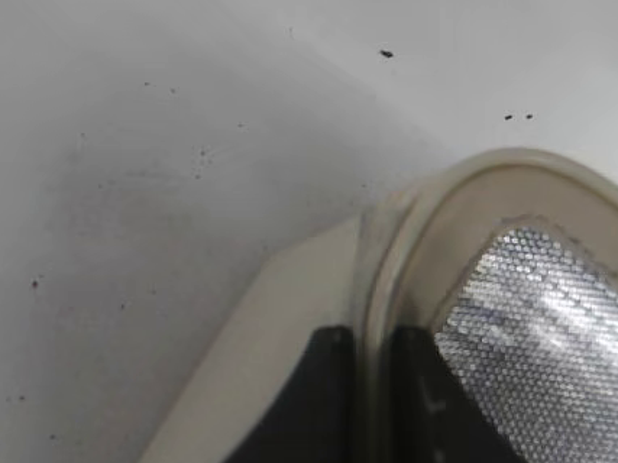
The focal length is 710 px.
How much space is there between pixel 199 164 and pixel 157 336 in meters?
0.064

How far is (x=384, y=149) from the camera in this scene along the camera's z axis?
282 mm

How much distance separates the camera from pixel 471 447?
0.082m

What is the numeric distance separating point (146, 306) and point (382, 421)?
0.167m

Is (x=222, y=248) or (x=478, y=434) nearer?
(x=478, y=434)

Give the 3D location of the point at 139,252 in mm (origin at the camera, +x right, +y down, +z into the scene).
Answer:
(-60, 7, 259)

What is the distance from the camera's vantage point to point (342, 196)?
0.278 meters

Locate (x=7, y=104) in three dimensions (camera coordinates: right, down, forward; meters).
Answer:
(-0.104, -0.044, 0.253)

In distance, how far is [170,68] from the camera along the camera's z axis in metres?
0.267

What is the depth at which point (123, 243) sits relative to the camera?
258mm

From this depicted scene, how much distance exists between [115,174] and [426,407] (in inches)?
7.58

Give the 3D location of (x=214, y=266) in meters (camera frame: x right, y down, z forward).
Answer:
(-0.034, 0.013, 0.265)

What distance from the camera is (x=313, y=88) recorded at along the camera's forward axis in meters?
0.278

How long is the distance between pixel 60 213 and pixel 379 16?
143 mm

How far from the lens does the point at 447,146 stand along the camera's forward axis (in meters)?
0.286

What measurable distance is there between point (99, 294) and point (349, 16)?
5.60 inches

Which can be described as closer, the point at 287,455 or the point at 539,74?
the point at 287,455

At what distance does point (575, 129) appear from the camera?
29.8 centimetres

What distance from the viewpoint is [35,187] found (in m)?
0.253

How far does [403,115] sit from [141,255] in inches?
4.53

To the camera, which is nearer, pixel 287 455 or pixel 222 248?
pixel 287 455
